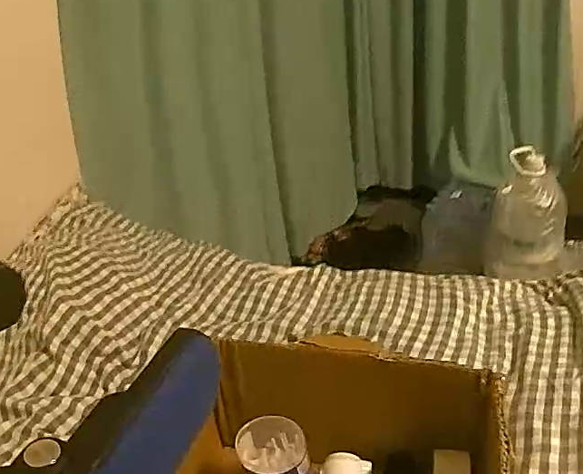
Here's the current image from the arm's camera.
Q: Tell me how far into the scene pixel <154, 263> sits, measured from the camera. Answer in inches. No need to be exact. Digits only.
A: 33
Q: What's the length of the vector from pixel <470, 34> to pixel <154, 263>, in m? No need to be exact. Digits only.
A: 1.67
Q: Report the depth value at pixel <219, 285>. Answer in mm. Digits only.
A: 781
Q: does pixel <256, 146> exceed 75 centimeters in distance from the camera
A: Yes.
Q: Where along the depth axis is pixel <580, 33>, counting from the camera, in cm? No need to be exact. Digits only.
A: 187
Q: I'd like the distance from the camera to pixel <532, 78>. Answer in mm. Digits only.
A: 1987
